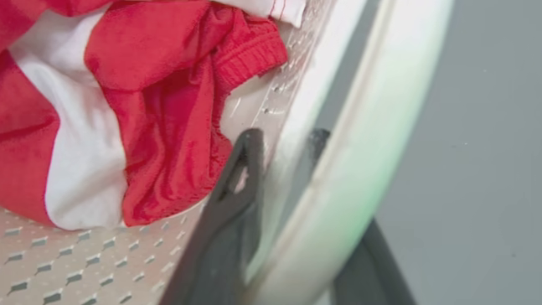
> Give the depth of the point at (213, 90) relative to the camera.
About 19 cm.
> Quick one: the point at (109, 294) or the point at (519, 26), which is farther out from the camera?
The point at (519, 26).
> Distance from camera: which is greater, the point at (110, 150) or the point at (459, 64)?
The point at (459, 64).
